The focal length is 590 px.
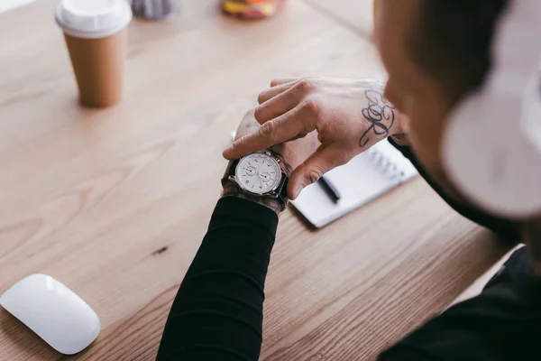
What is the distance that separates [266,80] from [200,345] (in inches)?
22.4

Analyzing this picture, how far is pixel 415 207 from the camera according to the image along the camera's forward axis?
2.96 feet

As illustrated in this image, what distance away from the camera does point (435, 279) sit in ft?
2.67

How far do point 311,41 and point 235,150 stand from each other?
0.48 m

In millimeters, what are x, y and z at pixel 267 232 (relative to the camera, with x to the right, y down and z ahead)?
(-4, 67, 757)

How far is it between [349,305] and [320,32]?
2.15 ft

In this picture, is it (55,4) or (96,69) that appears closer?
(96,69)

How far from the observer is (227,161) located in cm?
92

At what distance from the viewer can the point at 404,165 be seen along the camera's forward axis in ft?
3.09

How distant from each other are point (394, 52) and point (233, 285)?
0.35 m

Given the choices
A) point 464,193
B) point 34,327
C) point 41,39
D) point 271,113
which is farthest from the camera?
point 41,39

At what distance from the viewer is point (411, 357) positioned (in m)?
0.57

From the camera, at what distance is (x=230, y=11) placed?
4.02 ft

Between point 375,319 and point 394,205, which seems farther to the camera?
point 394,205

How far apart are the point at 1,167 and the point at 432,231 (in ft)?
2.14

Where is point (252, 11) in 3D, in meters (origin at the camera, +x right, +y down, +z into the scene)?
(-0.04, -0.35, 1.22)

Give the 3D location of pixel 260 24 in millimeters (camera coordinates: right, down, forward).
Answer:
(-22, -323, 1225)

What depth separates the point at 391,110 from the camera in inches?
34.2

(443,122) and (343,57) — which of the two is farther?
(343,57)

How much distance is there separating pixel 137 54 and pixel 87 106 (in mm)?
166

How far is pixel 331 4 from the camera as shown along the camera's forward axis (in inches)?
51.6

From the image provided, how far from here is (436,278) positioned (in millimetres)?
814

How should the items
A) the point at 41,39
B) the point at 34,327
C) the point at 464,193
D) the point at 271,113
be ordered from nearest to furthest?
the point at 464,193 → the point at 34,327 → the point at 271,113 → the point at 41,39
